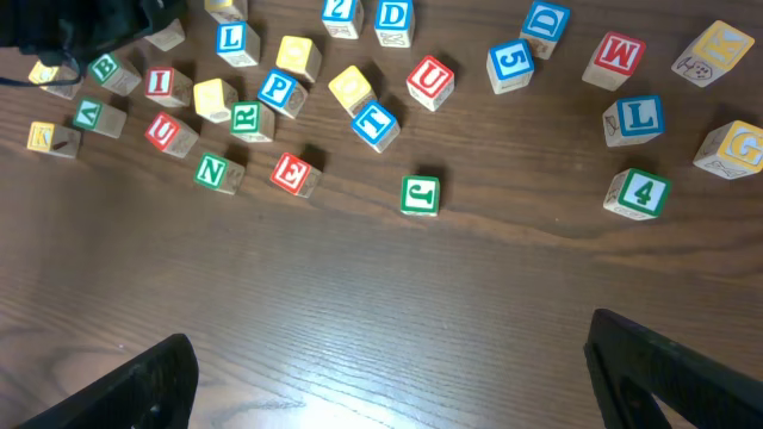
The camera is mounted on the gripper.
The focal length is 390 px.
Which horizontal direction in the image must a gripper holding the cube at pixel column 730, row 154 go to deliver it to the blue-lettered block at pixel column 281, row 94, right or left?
Left
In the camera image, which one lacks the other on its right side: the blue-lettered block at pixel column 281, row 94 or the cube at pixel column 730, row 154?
The cube
